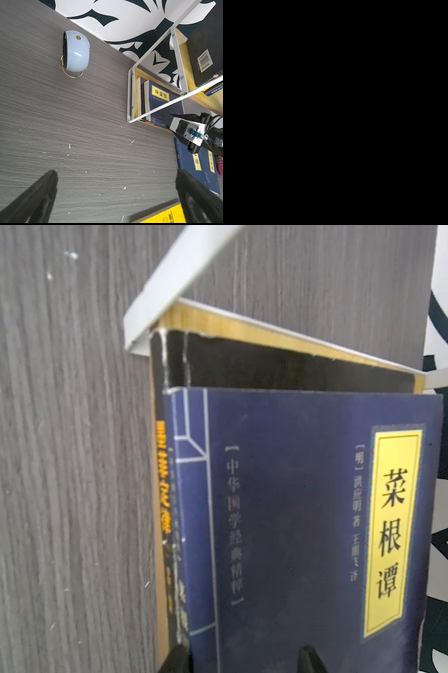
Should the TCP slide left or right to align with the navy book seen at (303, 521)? Right
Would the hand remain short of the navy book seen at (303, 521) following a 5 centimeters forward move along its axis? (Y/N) N
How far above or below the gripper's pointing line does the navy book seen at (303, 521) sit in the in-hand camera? 3 centimeters up
